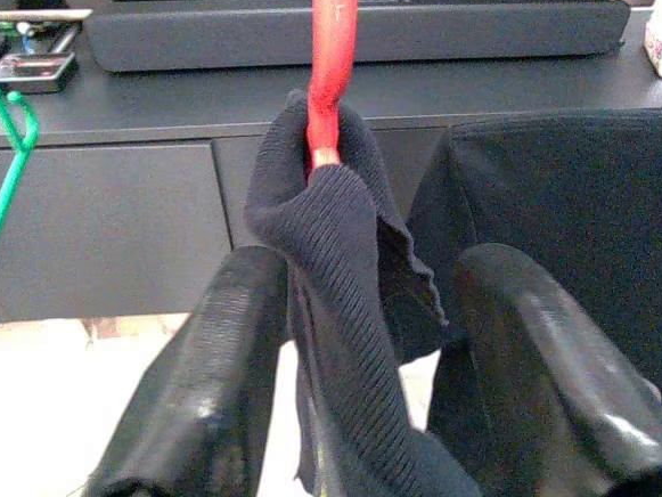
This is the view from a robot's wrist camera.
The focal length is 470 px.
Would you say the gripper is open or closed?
The gripper is open, with a clear gap between its fingers.
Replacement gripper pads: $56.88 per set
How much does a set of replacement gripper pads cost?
$56.88 per set
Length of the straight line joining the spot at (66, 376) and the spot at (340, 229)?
approx. 994 millimeters
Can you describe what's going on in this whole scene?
Two black gripper fingers reach in from the bottom of the view, with dark ribbed fabric draped over a red hook-like piece in front of them. More dark fabric hangs on the right, and part of something green shows at the left edge. Behind it all is a dark cabinet with a long dark bar on top, above a pale floor.
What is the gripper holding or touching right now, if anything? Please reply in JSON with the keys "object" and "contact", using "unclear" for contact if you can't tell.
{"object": "dark ribbed fabric between the fingers", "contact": "unclear"}
